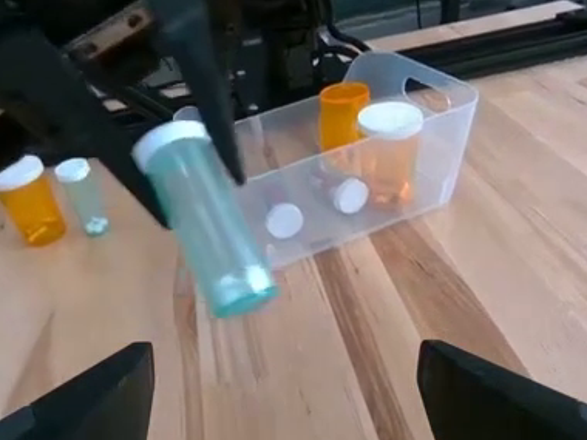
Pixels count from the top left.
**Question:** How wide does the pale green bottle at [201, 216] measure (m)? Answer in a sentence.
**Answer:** The width of the pale green bottle at [201, 216] is 0.023 m.

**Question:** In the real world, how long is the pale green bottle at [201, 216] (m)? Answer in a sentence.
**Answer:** The longest visible dimension of the pale green bottle at [201, 216] is 0.072 m.

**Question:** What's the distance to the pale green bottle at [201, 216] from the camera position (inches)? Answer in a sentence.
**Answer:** From where the picture was taken, the pale green bottle at [201, 216] is about 6.5 in away.

